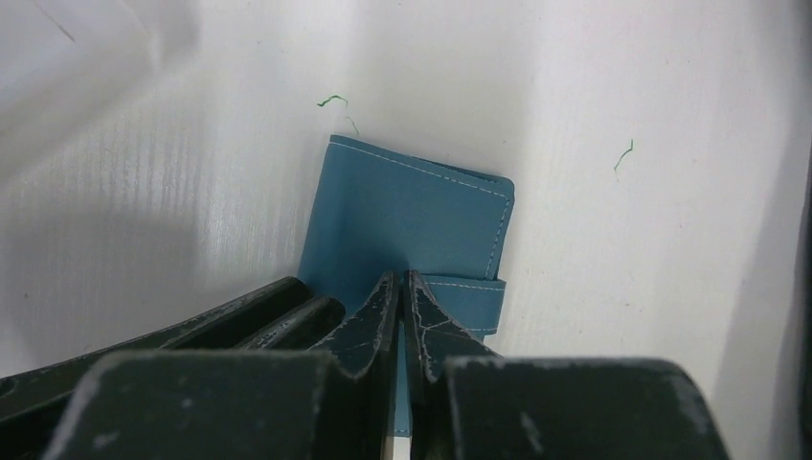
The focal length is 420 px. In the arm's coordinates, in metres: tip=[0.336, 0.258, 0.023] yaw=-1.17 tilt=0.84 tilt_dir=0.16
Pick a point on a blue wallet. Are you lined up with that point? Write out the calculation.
Blue wallet: pixel (413, 213)
Going straight down, the gripper lands at: (388, 270)
Error right in the picture ≈ 0.008 m
Error up in the picture ≈ 0.023 m
Picture right, in the arm's axes = (cos(yaw), sin(yaw)) = (cos(-1.17), sin(-1.17)) = (0.390, -0.921)
Picture up, in the arm's axes = (-sin(yaw), cos(yaw)) = (0.921, 0.390)
Move = error right · picture right + error up · picture up = 0.008 · (0.390, -0.921) + 0.023 · (0.921, 0.390) = (0.024, 0.002) m
Goal = tip + move = (0.336, 0.258) + (0.024, 0.002) = (0.360, 0.260) m
Length of the move = √(0.024² + 0.002²) = 0.024 m
Lined up (within 0.02 m)? 0.024 ≥ 0.02, so no
